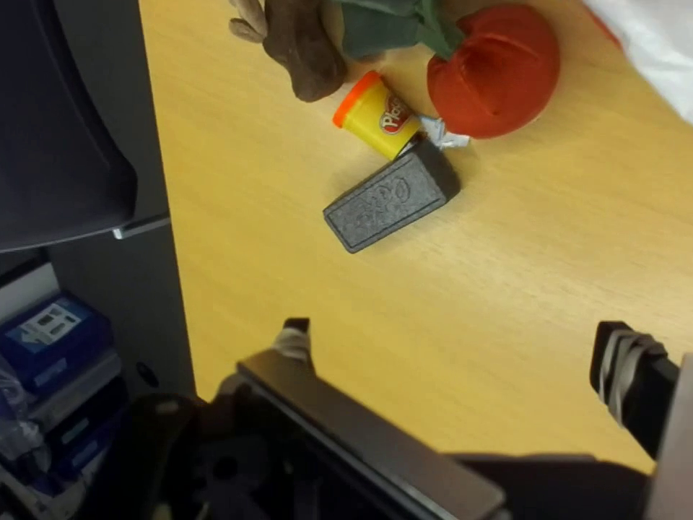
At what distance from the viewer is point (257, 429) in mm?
106

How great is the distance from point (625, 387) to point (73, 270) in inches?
141.54

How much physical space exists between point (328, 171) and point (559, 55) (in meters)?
0.23

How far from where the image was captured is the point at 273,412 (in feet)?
0.34

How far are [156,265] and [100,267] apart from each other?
0.58 meters

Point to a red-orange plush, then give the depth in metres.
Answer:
(499,76), 0.305 metres

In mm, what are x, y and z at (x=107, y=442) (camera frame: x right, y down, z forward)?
(-1688, 1289, 3759)

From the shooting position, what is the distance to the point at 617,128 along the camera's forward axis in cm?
34.2

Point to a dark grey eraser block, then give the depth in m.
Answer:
(388, 206), 0.442 m

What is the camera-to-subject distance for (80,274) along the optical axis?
3.25 m

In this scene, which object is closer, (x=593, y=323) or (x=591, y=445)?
(x=593, y=323)

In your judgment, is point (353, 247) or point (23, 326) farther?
point (23, 326)

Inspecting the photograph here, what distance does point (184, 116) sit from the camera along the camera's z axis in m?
0.58

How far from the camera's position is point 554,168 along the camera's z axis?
37.8cm

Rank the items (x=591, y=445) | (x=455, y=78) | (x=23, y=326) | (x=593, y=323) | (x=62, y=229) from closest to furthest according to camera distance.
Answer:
(x=455, y=78) < (x=593, y=323) < (x=591, y=445) < (x=62, y=229) < (x=23, y=326)

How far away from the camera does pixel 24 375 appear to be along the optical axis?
3.02m

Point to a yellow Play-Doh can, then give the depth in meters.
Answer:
[382, 123], 0.392 meters

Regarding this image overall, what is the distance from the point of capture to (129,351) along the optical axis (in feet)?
11.28

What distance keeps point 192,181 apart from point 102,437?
12.137ft

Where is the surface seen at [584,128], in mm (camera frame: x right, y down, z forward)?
(159, -88, 353)
